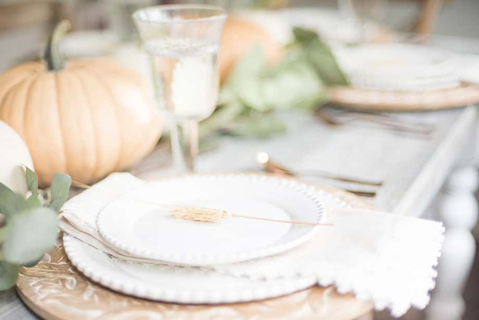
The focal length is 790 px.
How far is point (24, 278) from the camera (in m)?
0.73
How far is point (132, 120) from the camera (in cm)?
102.6
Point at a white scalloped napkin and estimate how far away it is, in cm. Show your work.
Position in the image: (327, 257)
Opposite edges: (62, 211), (433, 268)
Size in the image = sqrt((433 - 62)**2 + (268 - 211)**2) = 375 px
Real size ~ 34.3 cm
Depth = focal length * real size / size in the image = 790 * 34.3 / 375 = 72.3 cm
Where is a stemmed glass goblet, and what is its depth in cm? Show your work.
Position in the image: (183, 69)
Opposite edges: (180, 4), (190, 172)
Size in the image = sqrt((190 - 180)**2 + (172 - 4)**2) = 168 px
Real size ~ 20.5 cm
Depth = focal length * real size / size in the image = 790 * 20.5 / 168 = 96.4 cm
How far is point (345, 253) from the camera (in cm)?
72.4
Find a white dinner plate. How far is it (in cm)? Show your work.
Position in the image: (182, 278)
Opposite edges: (85, 275), (314, 280)
Size in the image = sqrt((314 - 85)**2 + (280 - 275)**2) = 229 px
Real size ~ 20.2 cm
Depth = focal length * real size / size in the image = 790 * 20.2 / 229 = 69.7 cm
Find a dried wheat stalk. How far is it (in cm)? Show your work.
Position in the image: (223, 216)
Opposite edges: (170, 211), (331, 225)
Size in the image = sqrt((331 - 170)**2 + (225 - 211)**2) = 162 px
Real size ~ 16.1 cm
Depth = focal length * real size / size in the image = 790 * 16.1 / 162 = 78.5 cm
